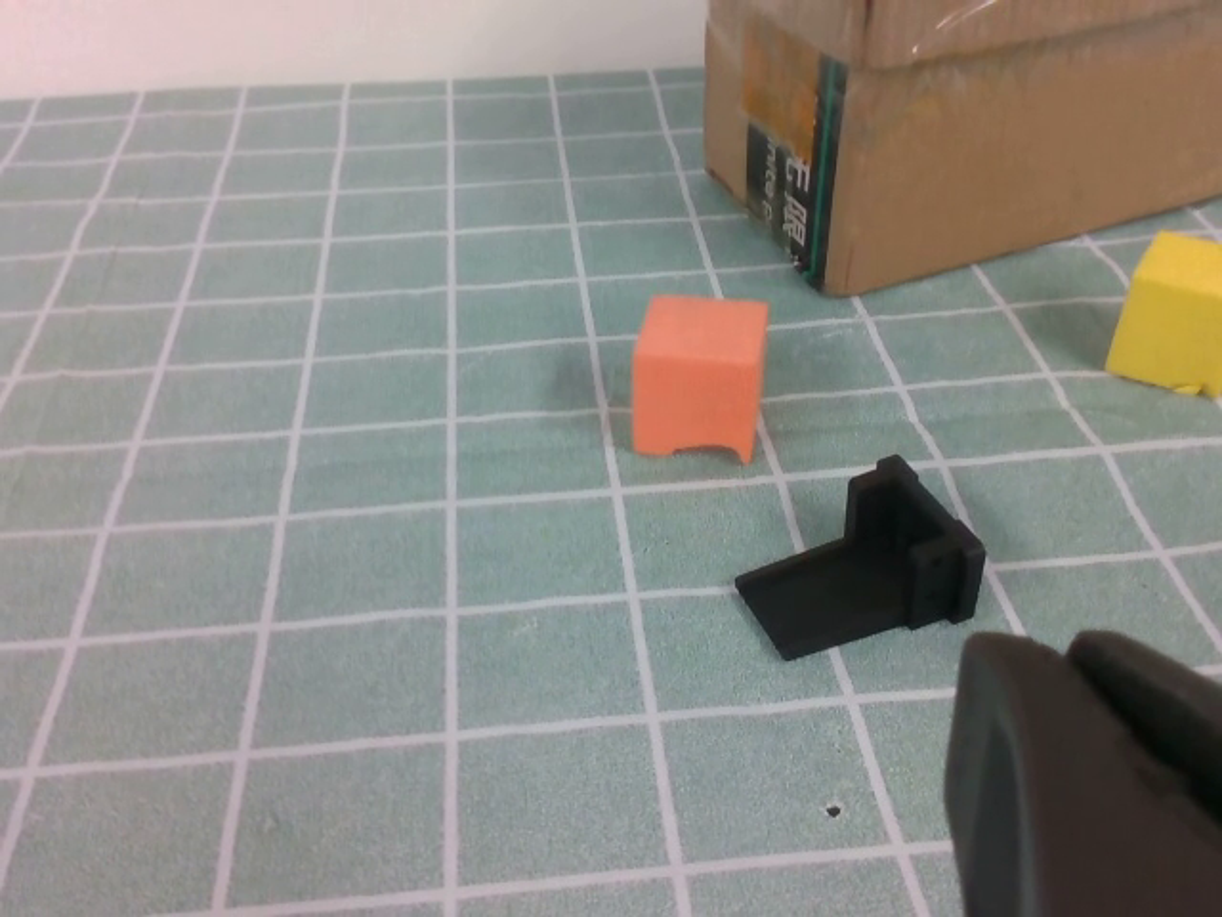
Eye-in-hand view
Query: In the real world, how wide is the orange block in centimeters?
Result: 3.7
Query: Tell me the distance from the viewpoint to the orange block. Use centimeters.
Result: 33.0
